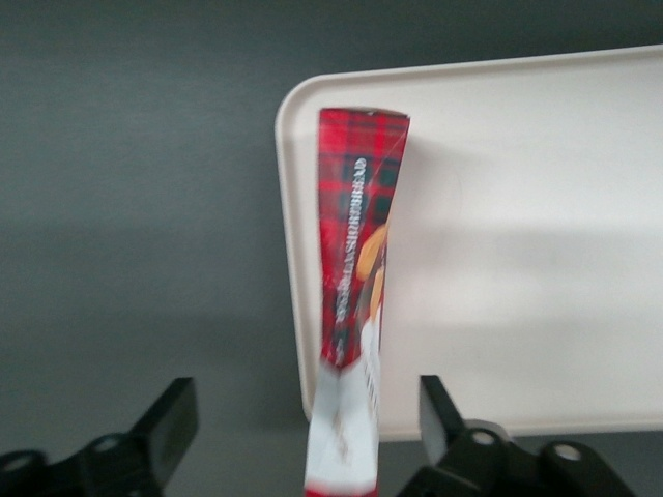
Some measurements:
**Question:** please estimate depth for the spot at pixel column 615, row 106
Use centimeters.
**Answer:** 26.5 centimeters.

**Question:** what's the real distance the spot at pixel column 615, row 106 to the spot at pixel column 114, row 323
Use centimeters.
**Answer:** 39.6 centimeters.

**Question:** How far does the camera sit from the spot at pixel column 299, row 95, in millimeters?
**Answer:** 272 millimeters.

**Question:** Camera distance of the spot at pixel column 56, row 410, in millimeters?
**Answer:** 335 millimeters.

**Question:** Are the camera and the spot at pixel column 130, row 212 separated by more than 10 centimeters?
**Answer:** Yes.

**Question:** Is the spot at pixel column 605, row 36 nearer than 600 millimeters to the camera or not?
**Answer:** Yes.

